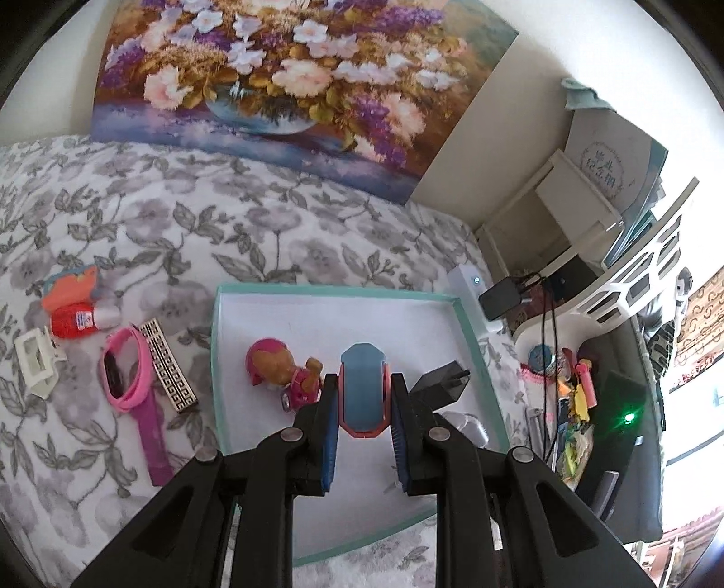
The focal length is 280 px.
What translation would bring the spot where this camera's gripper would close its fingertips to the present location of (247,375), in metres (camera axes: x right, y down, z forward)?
(-0.094, 0.019, 0.085)

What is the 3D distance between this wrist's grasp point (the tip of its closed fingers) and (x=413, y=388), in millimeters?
167

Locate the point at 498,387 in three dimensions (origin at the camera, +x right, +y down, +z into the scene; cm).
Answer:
(20.0, 11.1, 35.8)

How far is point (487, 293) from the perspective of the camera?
365 millimetres

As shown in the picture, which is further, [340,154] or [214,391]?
[340,154]

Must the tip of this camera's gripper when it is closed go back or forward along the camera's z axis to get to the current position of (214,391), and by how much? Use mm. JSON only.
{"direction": "forward", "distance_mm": 41}

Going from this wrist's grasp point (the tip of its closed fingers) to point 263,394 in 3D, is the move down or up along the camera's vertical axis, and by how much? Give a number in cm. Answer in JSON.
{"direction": "down", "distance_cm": 3.5}

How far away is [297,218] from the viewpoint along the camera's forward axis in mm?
330

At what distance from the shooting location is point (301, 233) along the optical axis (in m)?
0.324

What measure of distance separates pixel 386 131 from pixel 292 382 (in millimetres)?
368

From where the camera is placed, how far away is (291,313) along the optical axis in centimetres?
26.2

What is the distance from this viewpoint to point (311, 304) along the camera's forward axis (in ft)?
0.905

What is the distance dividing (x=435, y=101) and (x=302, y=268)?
317mm

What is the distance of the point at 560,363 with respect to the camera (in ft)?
1.425

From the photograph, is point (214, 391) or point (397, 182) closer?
point (214, 391)

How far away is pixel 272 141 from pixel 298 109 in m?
0.063

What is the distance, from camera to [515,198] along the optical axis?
20.81 inches

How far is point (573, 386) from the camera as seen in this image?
46.7 centimetres

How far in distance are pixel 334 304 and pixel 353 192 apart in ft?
0.743

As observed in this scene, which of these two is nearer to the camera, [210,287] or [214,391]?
[214,391]

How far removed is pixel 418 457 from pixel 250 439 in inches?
6.68

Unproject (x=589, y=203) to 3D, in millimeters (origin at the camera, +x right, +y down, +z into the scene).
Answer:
(415, -196, 349)

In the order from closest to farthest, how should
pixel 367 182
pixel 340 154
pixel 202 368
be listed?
pixel 202 368 → pixel 340 154 → pixel 367 182

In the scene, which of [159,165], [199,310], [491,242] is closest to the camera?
[199,310]

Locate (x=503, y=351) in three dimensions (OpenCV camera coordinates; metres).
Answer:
(0.231, 0.066, 0.404)

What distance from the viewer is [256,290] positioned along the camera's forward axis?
0.761ft

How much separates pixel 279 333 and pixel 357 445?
12.5 cm
